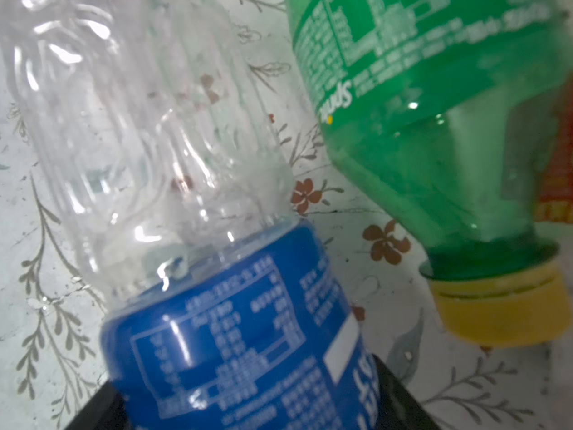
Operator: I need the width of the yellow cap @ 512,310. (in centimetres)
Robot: 1.7 centimetres
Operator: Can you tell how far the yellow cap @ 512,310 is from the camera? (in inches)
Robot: 2.8 inches
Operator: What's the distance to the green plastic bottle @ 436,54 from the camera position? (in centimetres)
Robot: 6.3 centimetres
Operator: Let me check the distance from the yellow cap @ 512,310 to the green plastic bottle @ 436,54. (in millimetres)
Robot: 58 millimetres
